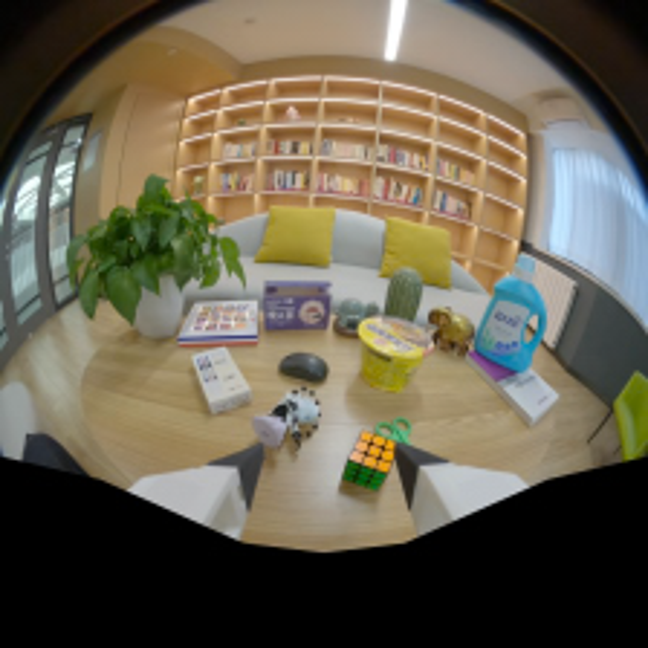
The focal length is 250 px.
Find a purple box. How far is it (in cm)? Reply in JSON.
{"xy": [296, 305], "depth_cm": 60.0}
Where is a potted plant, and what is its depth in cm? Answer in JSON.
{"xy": [146, 261], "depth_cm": 37.4}
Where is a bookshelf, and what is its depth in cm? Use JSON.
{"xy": [348, 146], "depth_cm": 202.7}
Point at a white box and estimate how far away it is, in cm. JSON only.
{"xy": [221, 380], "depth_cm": 40.6}
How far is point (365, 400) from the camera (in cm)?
43.2
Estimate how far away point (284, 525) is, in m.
0.225
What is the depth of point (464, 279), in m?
1.299
